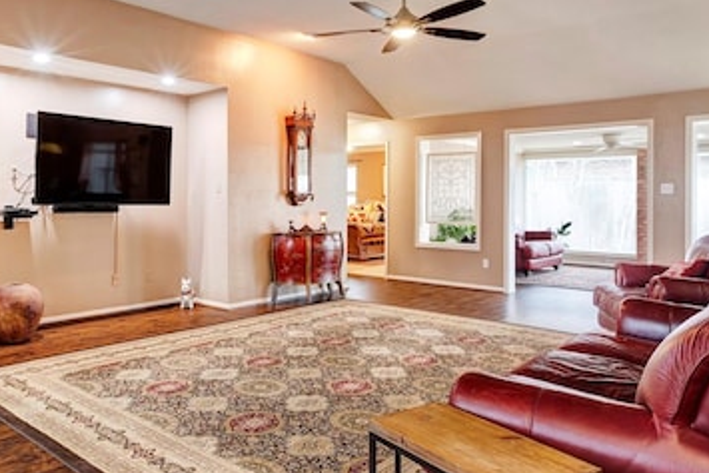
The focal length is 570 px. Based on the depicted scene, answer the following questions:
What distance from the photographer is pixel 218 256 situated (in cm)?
639

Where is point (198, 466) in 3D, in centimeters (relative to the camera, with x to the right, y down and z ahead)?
(-74, 107, 267)

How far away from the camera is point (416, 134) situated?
8985 mm

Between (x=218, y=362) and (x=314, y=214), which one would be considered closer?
(x=218, y=362)

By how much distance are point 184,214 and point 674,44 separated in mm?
5547

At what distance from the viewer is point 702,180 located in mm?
9962

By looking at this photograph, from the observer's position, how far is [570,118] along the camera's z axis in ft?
25.8

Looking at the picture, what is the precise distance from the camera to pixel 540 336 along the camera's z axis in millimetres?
5515

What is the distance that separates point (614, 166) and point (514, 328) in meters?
7.65

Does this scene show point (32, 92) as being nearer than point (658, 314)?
No

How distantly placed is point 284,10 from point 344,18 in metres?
0.65

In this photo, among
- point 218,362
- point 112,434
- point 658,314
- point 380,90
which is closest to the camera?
point 112,434

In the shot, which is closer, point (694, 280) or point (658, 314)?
point (658, 314)

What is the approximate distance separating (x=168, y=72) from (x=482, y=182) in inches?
188

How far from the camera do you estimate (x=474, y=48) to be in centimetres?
692

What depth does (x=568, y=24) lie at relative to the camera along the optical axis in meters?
6.16

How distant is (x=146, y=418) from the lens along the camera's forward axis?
10.4ft

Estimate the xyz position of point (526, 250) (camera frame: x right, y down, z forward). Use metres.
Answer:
(2.66, 0.19, 9.74)

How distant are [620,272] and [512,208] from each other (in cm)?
272

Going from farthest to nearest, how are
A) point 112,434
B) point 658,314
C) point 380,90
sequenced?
point 380,90, point 658,314, point 112,434

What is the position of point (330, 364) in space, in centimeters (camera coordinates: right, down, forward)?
(-21, 94, 435)

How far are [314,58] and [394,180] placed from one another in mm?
2663

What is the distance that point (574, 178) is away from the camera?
1261cm
